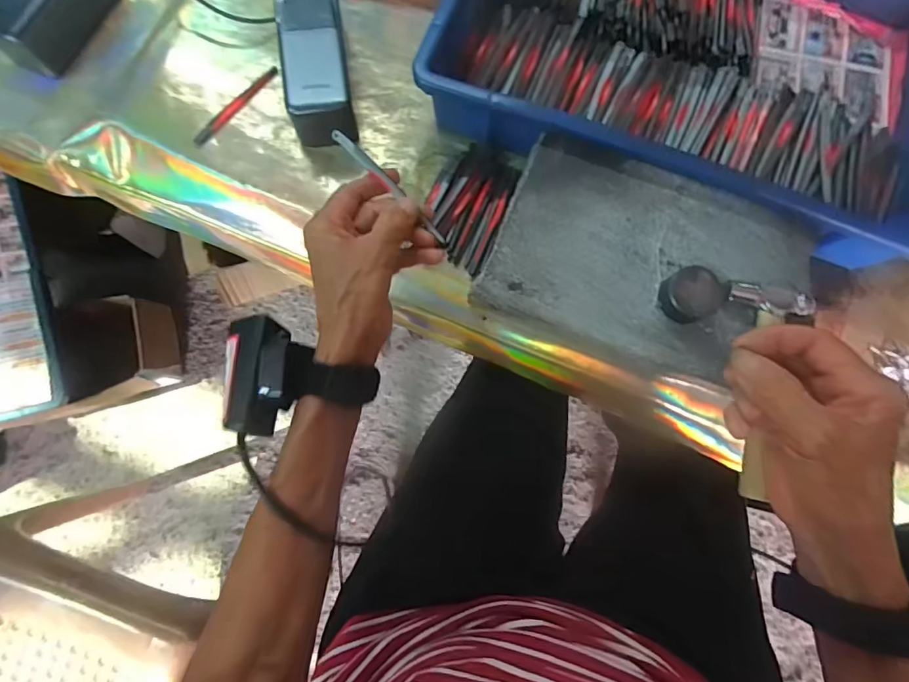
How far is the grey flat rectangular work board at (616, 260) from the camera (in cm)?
35.8
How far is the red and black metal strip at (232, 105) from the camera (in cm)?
42.9
